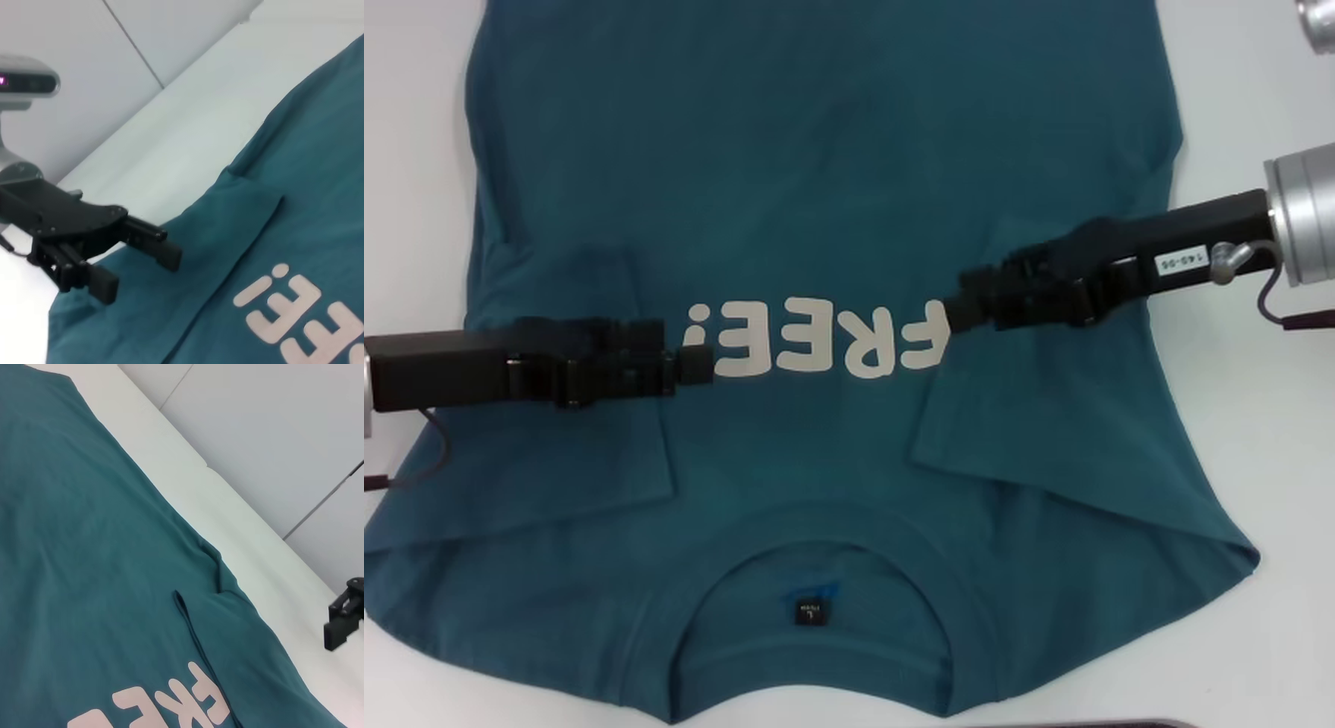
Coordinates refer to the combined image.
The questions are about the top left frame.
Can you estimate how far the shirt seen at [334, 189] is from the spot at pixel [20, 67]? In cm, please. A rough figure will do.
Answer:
28 centimetres or so.
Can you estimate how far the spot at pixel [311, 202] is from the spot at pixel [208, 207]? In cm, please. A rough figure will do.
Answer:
10 centimetres or so.
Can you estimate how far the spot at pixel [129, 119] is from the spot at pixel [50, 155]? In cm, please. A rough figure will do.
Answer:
15 centimetres or so.
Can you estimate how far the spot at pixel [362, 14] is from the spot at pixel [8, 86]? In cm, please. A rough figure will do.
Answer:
44 centimetres or so.
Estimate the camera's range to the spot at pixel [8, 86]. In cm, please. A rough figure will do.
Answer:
Its depth is about 37 centimetres.
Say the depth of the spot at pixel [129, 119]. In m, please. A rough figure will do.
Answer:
It's 0.81 metres away.
